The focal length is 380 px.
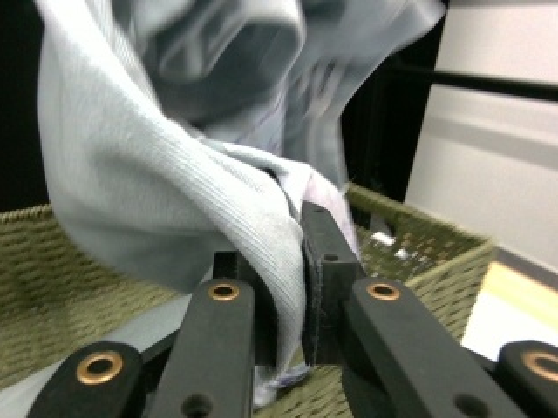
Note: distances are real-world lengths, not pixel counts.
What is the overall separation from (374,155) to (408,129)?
0.153m

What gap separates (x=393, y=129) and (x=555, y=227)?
2.031ft

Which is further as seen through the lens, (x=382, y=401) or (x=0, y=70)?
(x=0, y=70)

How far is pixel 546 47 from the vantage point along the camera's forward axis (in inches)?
47.11

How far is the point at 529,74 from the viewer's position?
4.070 ft

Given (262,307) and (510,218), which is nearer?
(262,307)

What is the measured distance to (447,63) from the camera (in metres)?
1.403

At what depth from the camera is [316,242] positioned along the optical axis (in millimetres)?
85

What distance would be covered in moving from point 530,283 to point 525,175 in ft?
3.487

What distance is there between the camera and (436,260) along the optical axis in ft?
1.095

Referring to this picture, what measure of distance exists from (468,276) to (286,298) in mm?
259

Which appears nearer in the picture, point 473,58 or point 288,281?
point 288,281

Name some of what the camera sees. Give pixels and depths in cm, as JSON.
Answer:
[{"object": "fabric", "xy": [166, 201], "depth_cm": 8.4}]

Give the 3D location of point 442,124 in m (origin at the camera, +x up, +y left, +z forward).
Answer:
(0.335, -0.642, 1.555)

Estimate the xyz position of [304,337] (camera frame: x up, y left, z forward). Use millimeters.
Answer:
(-29, -5, 85)

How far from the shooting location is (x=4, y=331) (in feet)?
1.127

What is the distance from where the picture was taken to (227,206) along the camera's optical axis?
7.7cm

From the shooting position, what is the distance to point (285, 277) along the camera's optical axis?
80 mm
